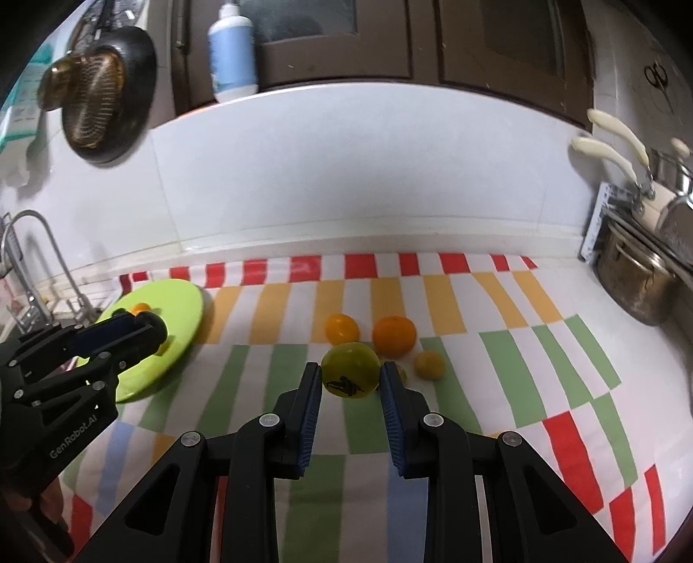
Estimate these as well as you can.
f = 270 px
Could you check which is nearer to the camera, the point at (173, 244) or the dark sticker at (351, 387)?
The dark sticker at (351, 387) is closer to the camera.

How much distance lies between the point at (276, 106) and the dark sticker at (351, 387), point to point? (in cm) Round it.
About 31 cm, straight-line.

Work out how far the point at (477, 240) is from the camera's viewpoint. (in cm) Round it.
Maybe 36 cm.

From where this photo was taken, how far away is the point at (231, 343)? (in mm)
It's 266 mm away.

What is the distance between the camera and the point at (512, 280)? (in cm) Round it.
Estimated at 33 cm.

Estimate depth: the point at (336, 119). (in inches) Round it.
The depth is 11 in.

